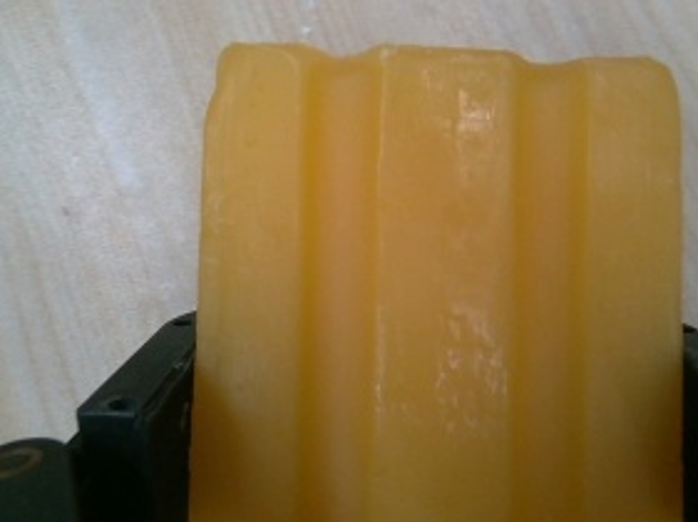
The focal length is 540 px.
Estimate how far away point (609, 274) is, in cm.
7.5
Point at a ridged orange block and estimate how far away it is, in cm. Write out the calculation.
Location: (440, 324)
Opposite edges: (197, 320), (679, 320)
Size in the image = 679 - 197 = 482 px
Real size: about 6.8 cm
Depth = focal length * real size / size in the image = 540 * 6.8 / 482 = 7.6 cm
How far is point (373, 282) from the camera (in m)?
0.073
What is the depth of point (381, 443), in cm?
7.1
